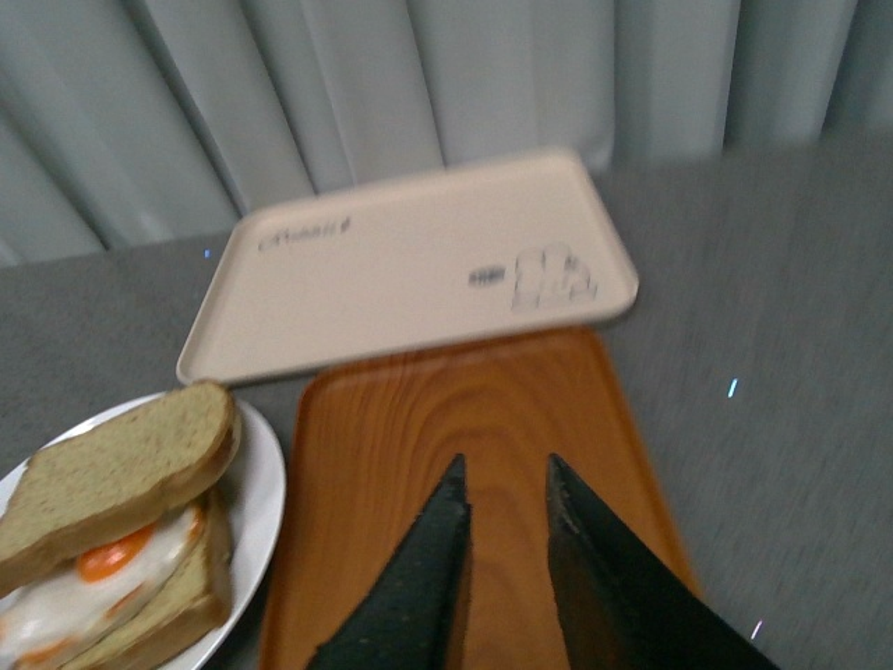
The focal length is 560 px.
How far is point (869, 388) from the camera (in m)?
0.34
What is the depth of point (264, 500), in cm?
32.7
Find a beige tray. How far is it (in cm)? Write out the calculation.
Position in the image: (489, 250)
Endpoints: (205, 299), (612, 229)
Apparent span = √((612 - 205)² + (299 - 229)²) = 413 px
Real span ≈ 38.3 cm
Distance from the camera = focal length × real span / apparent span = 560 × 38.3 / 413 = 51.9 cm
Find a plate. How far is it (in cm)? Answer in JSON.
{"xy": [253, 482], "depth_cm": 34.2}
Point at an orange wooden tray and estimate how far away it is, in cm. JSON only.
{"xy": [383, 425], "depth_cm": 38.6}
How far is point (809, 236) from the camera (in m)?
0.44
